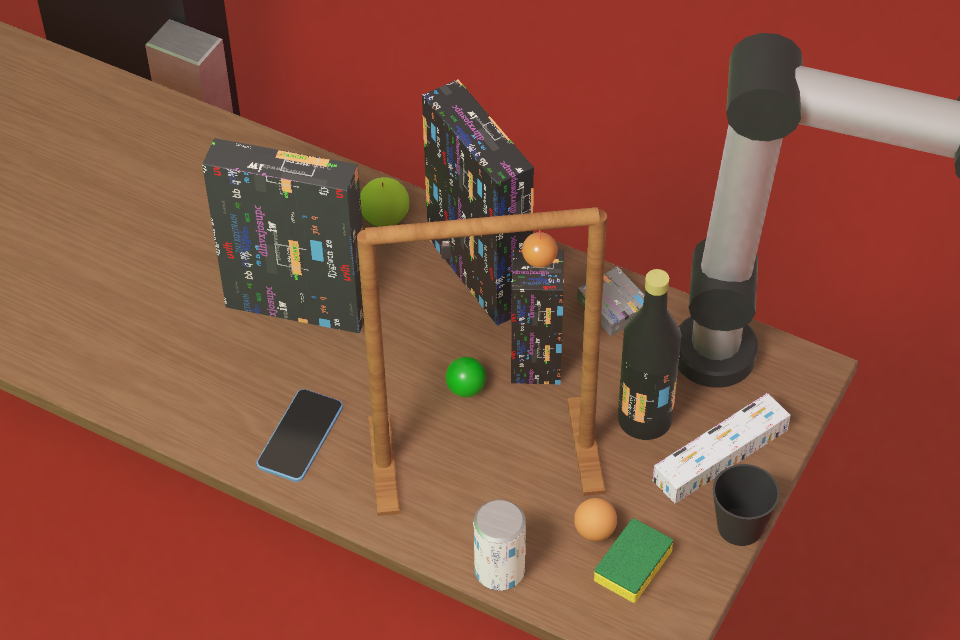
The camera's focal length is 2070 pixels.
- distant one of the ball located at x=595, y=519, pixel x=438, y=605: Pixel x=438, y=605
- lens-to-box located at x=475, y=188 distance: 2.81 m
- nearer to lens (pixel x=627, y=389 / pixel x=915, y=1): Pixel x=627, y=389
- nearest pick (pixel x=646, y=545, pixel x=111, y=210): Pixel x=646, y=545
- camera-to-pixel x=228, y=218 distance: 2.84 m
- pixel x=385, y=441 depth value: 2.76 m
